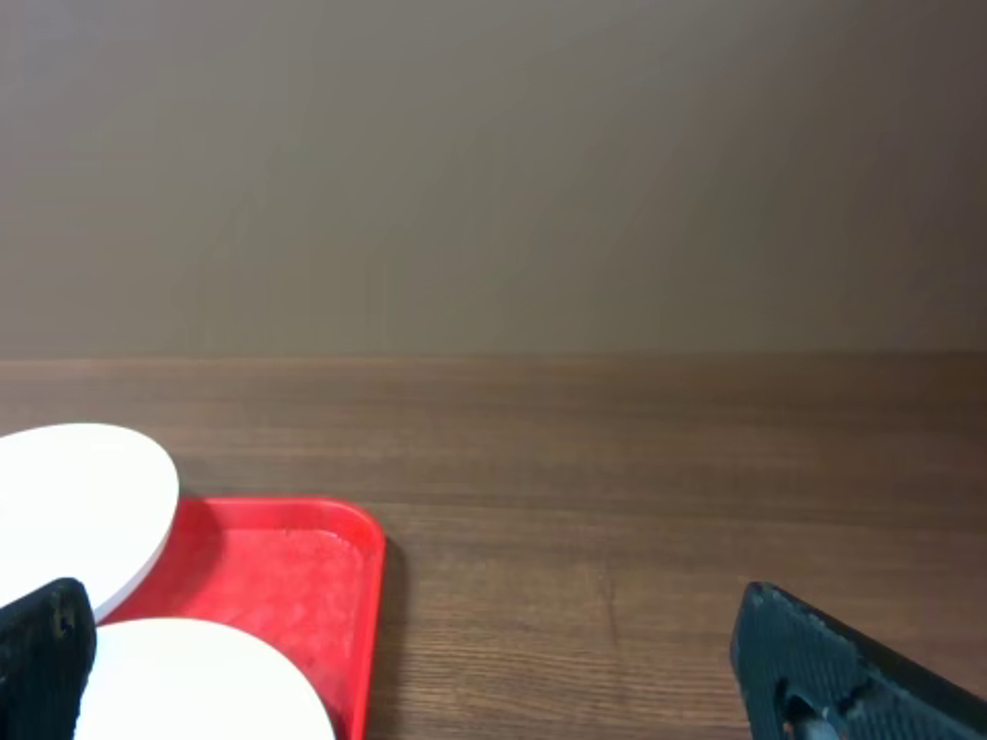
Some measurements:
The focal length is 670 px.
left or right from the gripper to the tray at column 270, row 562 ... left
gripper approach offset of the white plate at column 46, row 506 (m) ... 0.262
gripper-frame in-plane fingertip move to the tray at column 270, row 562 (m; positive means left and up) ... 0.082, -0.183
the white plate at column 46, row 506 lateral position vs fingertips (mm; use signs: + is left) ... 228
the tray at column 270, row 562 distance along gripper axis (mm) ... 221
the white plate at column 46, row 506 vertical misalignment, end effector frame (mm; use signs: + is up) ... -176
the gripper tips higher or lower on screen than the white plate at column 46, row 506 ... lower
